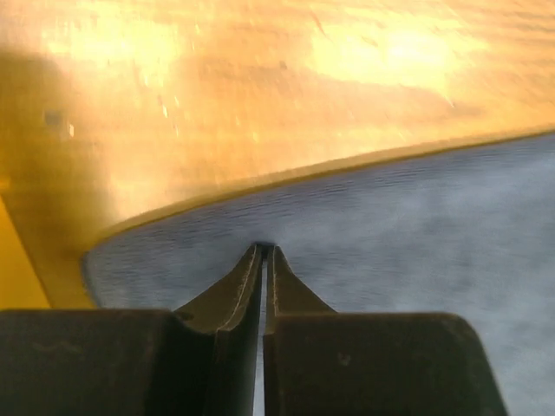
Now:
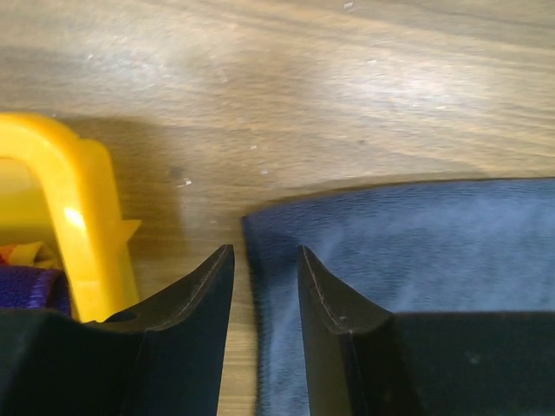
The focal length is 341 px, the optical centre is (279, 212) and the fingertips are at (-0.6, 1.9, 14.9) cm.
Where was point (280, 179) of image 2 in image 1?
[186, 122]
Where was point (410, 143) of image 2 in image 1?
[343, 64]
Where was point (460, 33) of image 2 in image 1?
out of view
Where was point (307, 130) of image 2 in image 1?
[212, 54]
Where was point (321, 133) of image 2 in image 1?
[230, 56]
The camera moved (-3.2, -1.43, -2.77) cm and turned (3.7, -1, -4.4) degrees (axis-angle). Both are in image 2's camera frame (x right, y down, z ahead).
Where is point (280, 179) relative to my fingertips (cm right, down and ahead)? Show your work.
In image 1: (186, 122)
Lens distortion: small
Corrected for the turn = (186, 122) rotated by (-3.7, 1, 4.4) degrees = (200, 139)
Shift in x = 200 - 280 = -80 px
Pixels from centre = 200 - 279 = -79 px
Depth = (focal length * move right - pixels from centre * move ahead) / shift = (341 * (-3.2) - (-79) * (-2.77)) / (-80) = (-1091.2 - 218.83) / (-80) = -1310.03 / (-80) = 16.4 cm
Right of the camera = (x - centre x) * depth / focal length = (280 - 279) * 16.4 / 341 = 0.0 cm
Down from the camera = (y - centre y) * depth / focal length = (179 - 212) * 16.4 / 341 = -1.6 cm
Offset = (right, down, depth) - fingertips = (0.0, -1.6, 16.4) - (-0.6, 1.9, 14.9) = (0.6, -3.5, 1.5) cm
Between the fingers? no
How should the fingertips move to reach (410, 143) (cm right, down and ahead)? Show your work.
In image 1: (343, 64)
Lens distortion: small
Corrected for the turn = (343, 64) rotated by (-3.7, 1, 4.4) degrees = (358, 94)
Shift in x = 358 - 410 = -52 px
Pixels from centre = 358 - 279 = 79 px
Depth = (focal length * move right - pixels from centre * move ahead) / shift = (341 * (-3.2) - 79 * (-2.77)) / (-52) = (-1091.2 - (-218.83)) / (-52) = -872.37 / (-52) = 16.8 cm
Right of the camera = (x - centre x) * depth / focal length = (410 - 279) * 16.8 / 341 = 6.5 cm
Down from the camera = (y - centre y) * depth / focal length = (143 - 212) * 16.8 / 341 = -3.4 cm
Offset = (right, down, depth) - fingertips = (6.5, -3.4, 16.8) - (-0.6, 1.9, 14.9) = (7.1, -5.3, 1.9) cm
Between the fingers? no
